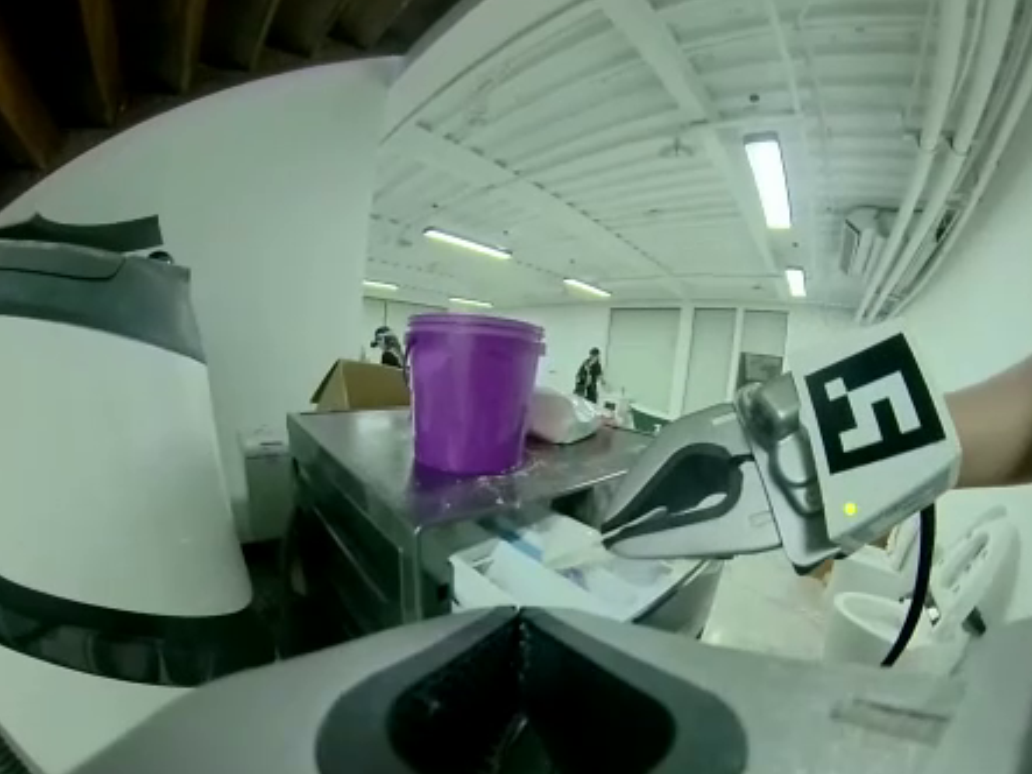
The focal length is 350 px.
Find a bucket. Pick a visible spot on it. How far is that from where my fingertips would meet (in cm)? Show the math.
Where the fingertips would meet: pixel (535, 593), depth ≈ 11.0 cm
Bucket: pixel (474, 395), depth ≈ 35.7 cm
Ahead = object depth − fingertip depth = 35.7 − 11.0 = 24.7 cm
Right of the fingertips ≈ -4.6 cm
Down from the fingertips ≈ -9.1 cm
Straight-line distance = √(ahead² + right² + down²) = √(24.7² + (-4.6)² + (-9.1)²) = 26.7 cm
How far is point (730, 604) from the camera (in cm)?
177.8
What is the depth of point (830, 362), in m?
0.126
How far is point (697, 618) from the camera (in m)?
0.259
